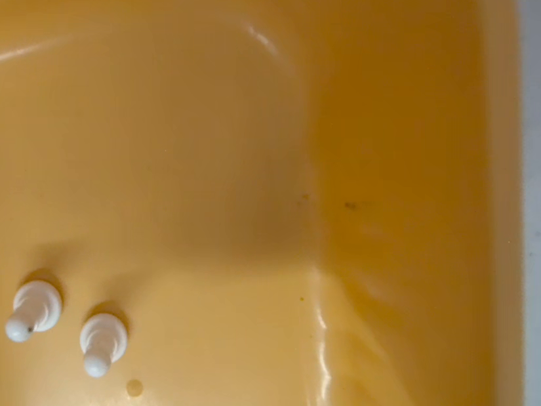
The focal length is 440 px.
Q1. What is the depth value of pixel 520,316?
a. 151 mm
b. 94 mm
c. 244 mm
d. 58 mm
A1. b

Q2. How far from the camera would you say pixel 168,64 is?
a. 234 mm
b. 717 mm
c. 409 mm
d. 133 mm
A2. d

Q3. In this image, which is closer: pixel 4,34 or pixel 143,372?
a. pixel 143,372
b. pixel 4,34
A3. b

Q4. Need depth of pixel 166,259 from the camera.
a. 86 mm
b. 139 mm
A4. b

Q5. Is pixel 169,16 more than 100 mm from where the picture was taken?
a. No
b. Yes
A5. b

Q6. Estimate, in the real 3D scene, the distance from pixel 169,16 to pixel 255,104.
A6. 34 mm

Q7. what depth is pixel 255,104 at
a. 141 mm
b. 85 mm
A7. a

